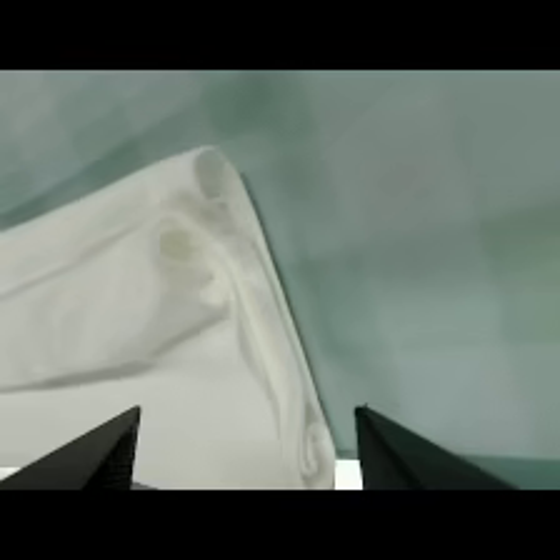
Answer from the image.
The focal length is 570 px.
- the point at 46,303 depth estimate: 351 millimeters
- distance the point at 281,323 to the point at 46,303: 172 millimeters
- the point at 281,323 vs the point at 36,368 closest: the point at 281,323
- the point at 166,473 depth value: 352 millimeters
